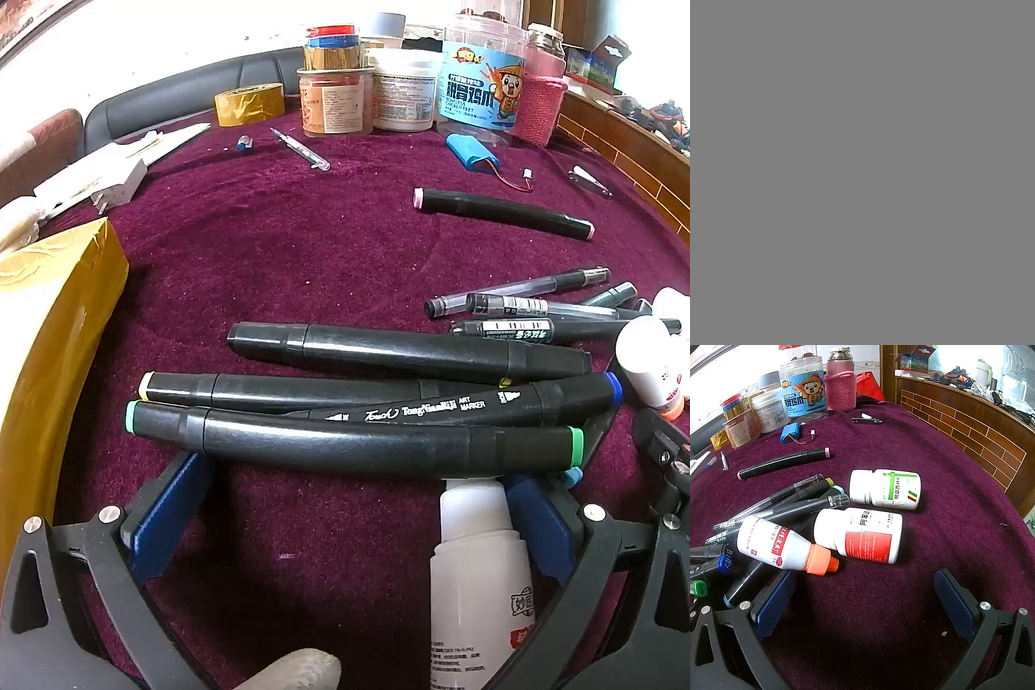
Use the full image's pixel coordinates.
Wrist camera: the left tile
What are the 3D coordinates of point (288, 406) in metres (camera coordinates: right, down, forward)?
(-0.020, 0.021, 0.110)

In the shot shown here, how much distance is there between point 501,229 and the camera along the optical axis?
19.6 cm

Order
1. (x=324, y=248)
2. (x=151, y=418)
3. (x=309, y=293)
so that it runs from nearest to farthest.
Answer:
(x=151, y=418), (x=309, y=293), (x=324, y=248)

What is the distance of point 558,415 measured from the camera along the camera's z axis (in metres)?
0.086

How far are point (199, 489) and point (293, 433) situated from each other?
42mm

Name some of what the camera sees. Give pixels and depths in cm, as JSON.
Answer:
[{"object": "green-capped art marker", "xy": [357, 438], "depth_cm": 8.5}, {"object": "purple tablecloth", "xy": [273, 255], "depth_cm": 17.9}, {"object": "white squeeze bottle", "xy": [479, 579], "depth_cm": 6.2}]

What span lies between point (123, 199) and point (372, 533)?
343 mm

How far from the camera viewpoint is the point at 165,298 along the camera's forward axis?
0.163 metres

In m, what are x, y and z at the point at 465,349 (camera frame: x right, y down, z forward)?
(0.041, 0.001, 0.108)

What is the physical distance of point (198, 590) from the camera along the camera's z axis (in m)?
0.080

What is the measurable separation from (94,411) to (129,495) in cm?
4.9

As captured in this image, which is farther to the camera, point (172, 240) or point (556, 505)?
point (172, 240)

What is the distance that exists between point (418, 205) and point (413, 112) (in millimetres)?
202

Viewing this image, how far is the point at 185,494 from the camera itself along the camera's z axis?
85mm

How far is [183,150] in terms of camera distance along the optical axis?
32.5 cm

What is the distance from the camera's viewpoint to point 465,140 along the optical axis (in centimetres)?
26.9

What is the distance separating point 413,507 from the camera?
0.325 ft

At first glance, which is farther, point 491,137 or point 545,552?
point 491,137
